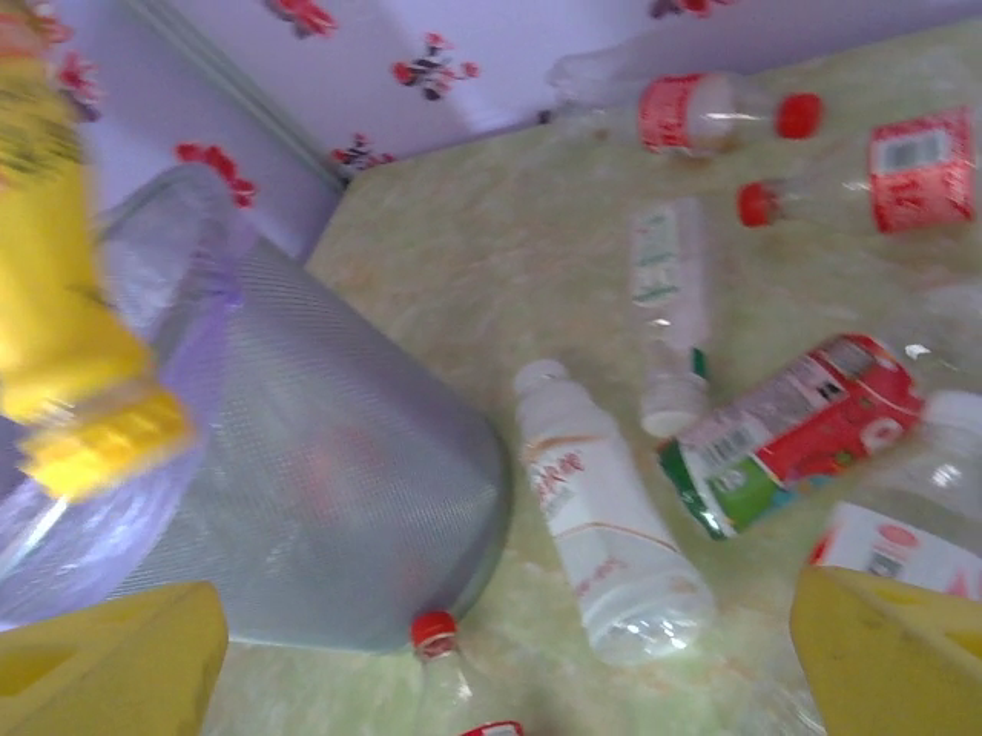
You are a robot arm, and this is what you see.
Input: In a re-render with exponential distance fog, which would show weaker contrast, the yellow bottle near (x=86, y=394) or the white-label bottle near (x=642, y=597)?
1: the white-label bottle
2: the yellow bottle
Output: 1
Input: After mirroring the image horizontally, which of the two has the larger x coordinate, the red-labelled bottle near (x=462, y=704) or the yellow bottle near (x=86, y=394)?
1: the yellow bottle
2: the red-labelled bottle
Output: 1
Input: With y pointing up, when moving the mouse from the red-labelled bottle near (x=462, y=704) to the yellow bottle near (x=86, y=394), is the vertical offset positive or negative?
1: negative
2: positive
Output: 2
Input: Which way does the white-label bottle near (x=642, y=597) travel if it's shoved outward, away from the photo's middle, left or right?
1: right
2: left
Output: 1
